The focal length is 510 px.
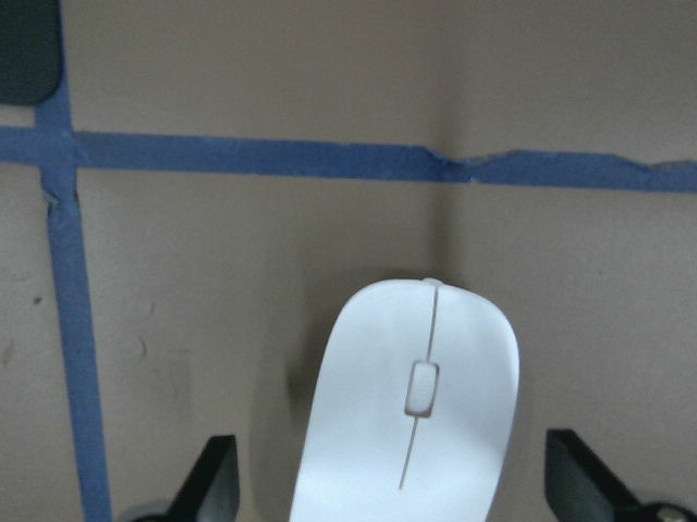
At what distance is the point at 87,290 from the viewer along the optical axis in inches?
6.08

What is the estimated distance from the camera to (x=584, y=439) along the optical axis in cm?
17.2

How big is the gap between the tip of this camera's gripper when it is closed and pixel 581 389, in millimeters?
66

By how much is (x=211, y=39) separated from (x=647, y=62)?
118mm

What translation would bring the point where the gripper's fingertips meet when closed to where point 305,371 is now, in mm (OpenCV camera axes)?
(-26, -22, 3)

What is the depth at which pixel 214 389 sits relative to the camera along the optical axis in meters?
0.17

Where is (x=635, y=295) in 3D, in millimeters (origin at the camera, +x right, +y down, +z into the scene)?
(88, 11, 157)

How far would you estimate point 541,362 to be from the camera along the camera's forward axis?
16.3cm

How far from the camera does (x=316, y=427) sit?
0.14m

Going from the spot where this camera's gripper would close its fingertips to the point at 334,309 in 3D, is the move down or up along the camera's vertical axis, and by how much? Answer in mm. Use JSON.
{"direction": "up", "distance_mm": 43}

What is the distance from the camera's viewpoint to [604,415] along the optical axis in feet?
0.56

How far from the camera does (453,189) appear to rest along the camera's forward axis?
147mm

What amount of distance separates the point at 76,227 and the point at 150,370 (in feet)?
0.16

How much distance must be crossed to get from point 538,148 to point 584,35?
0.103 feet

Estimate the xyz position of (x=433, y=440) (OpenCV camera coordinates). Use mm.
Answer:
(24, 52, 147)

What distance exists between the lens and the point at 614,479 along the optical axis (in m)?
0.12

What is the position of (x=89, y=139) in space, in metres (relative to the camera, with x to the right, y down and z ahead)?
(-0.073, -0.034, 0.141)

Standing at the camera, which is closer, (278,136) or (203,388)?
(278,136)

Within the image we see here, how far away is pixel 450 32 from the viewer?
135 millimetres

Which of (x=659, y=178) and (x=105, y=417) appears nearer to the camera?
(x=659, y=178)

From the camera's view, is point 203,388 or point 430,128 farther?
point 203,388

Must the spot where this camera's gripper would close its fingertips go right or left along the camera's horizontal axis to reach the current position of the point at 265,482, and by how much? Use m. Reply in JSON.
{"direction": "left", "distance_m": 0.042}

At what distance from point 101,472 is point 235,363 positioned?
0.06 meters

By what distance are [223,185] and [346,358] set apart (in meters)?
0.06

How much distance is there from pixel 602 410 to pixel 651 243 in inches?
2.29
